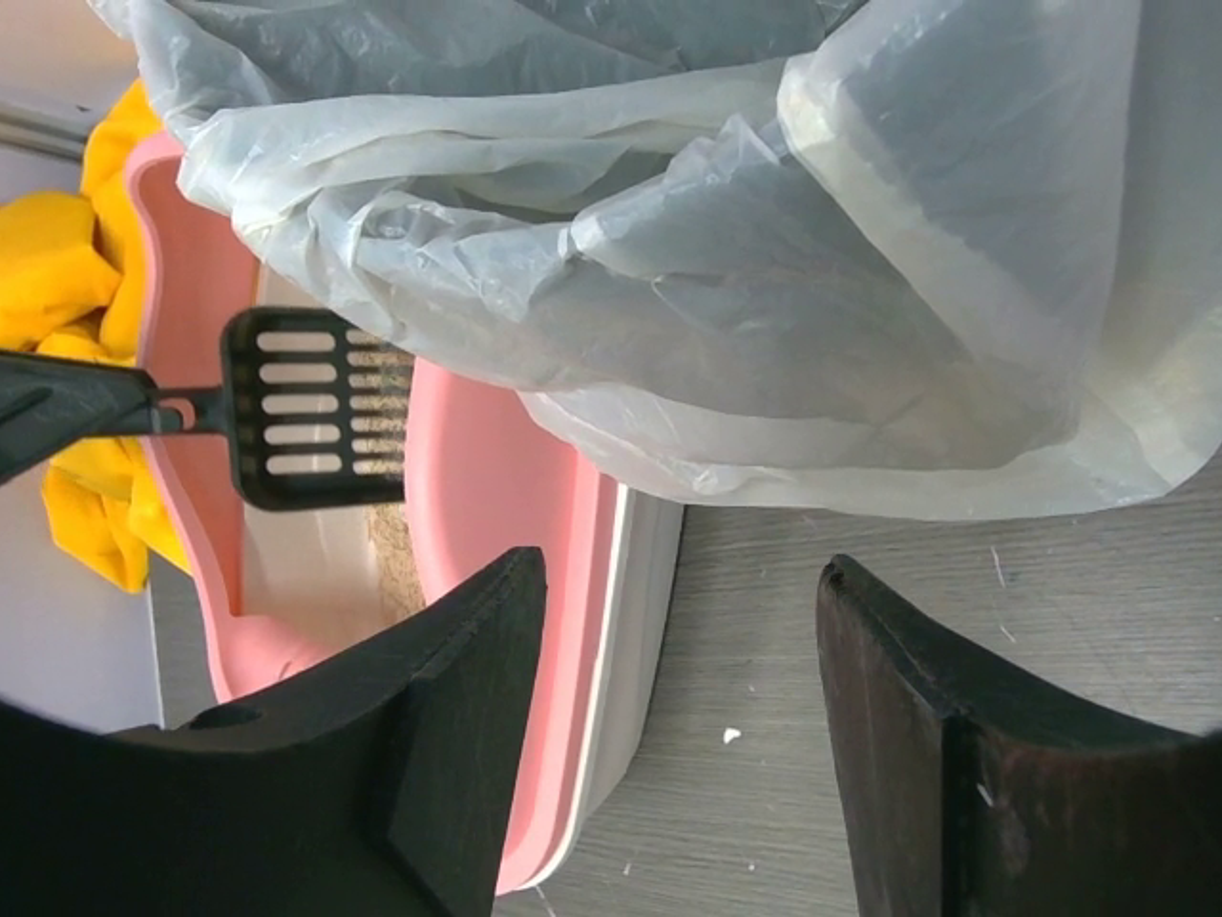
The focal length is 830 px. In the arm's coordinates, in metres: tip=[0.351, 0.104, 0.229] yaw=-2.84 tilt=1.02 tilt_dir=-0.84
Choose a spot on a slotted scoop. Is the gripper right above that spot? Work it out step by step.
Slotted scoop: at (306, 405)
Going straight down, the gripper lands at: (983, 521)
Gap right in the picture: about -0.302 m
Gap up in the picture: about 0.053 m
Picture right, in the arm's axes = (cos(yaw), sin(yaw)) = (cos(-2.84), sin(-2.84)) = (-0.955, -0.297)
Picture up, in the arm's axes = (-sin(yaw), cos(yaw)) = (0.297, -0.955)
Move = gap right * picture right + gap up * picture up = -0.302 * (-0.955, -0.297) + 0.053 * (0.297, -0.955) = (0.304, 0.039) m
New position = tip + move = (0.351, 0.104) + (0.304, 0.039) = (0.655, 0.143) m
Distance to move = sqrt(0.304^2 + 0.039^2) = 0.306 m
Lined up (within 0.02 m)? 0.306 >= 0.02, so no
